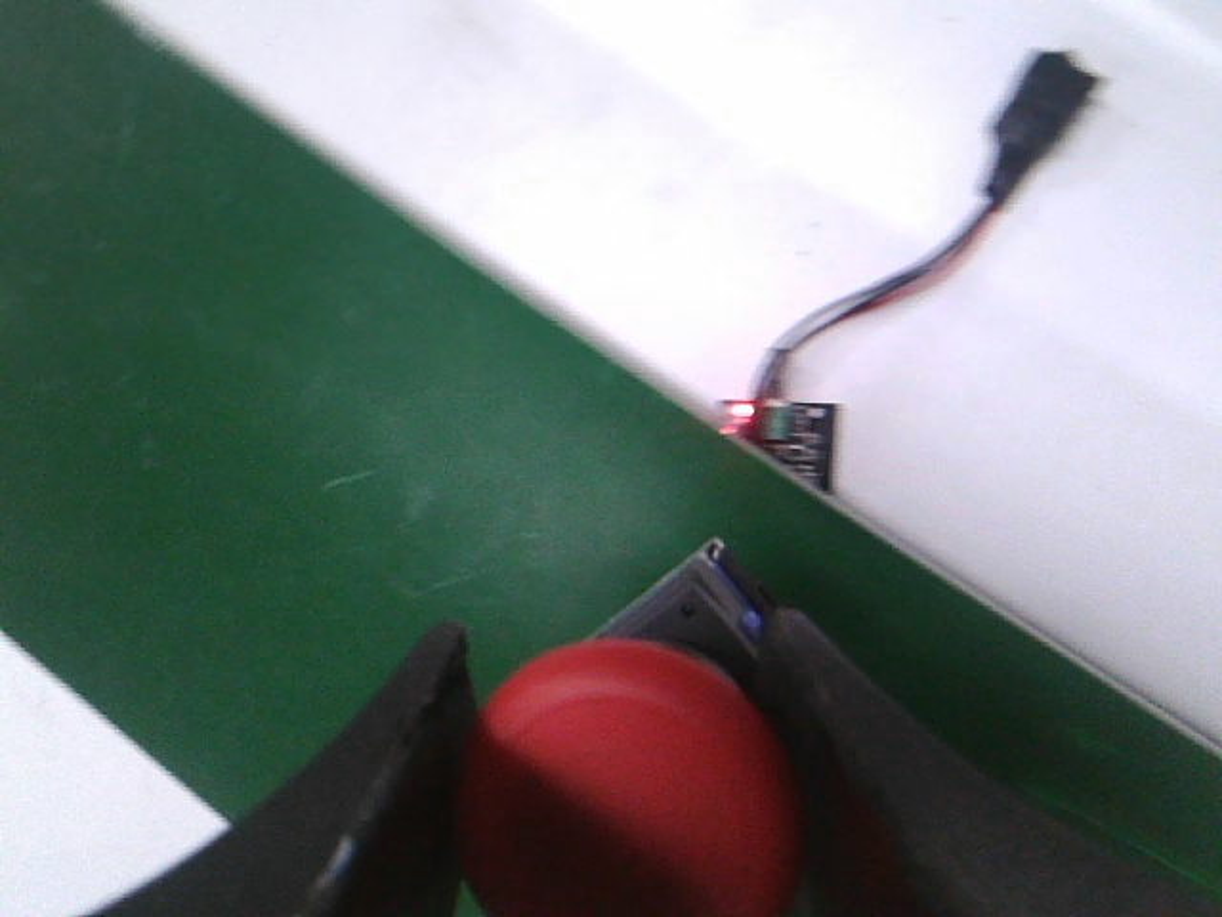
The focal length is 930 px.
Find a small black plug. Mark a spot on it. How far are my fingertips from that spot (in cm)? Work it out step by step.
Where the fingertips would meet: at (623, 693), depth: about 11.7 cm
Small black plug: at (1054, 90), depth: about 24.1 cm
Ahead = object depth - fingertip depth = 24.1 - 11.7 = 12.4 cm
Right of the fingertips: about 11.1 cm
Down from the fingertips: about -12.1 cm
Total distance = sqrt(ahead^2 + right^2 + down^2) = sqrt(12.4^2 + 11.1^2 + (-12.1)^2) = 20.6 cm
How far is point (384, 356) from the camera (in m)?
0.212
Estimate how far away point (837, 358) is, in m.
0.264
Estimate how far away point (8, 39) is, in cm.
22.6
